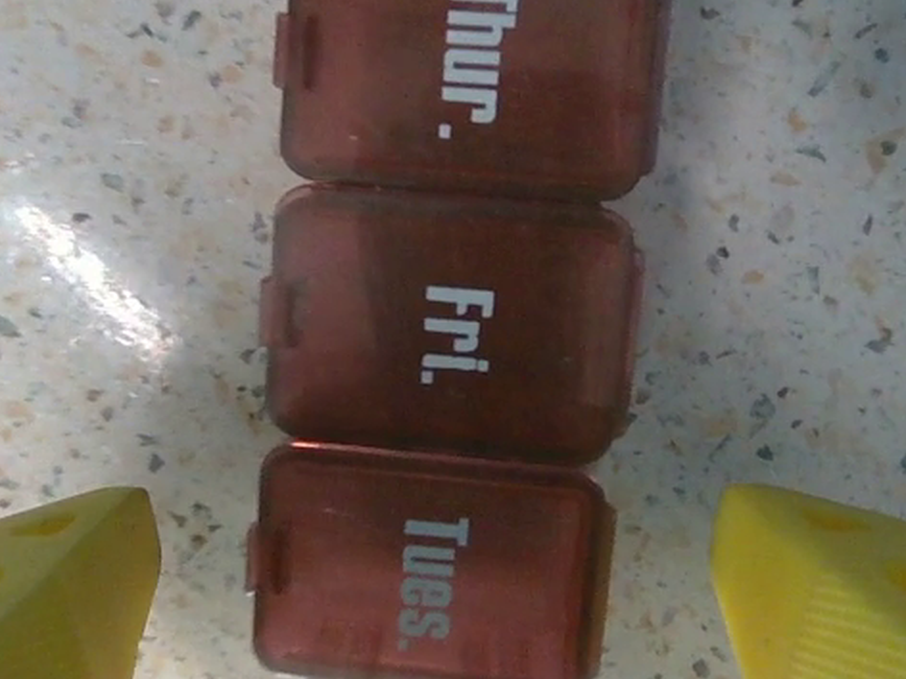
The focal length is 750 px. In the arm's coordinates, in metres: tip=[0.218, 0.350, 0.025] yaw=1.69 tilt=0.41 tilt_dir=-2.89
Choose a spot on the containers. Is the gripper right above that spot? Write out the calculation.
Containers: pixel (459, 327)
Where the gripper would land: (432, 524)
Gap right in the image ≈ 0.004 m
Gap up in the image ≈ 0.025 m
Image right, in the arm's axes = (cos(yaw), sin(yaw)) = (cos(1.69), sin(1.69)) = (-0.119, 0.993)
Image up, in the arm's axes = (-sin(yaw), cos(yaw)) = (-0.993, -0.119)
Move = gap right × image right + gap up × image up = 0.004 × (-0.119, 0.993) + 0.025 × (-0.993, -0.119) = (-0.025, 0.001) m
Target = tip + move = (0.218, 0.350) + (-0.025, 0.001) = (0.193, 0.351) m
Length of the move = √((-0.025)² + 0.001²) = 0.025 m
Lined up (within 0.02 m)? 0.025 ≥ 0.02, so no
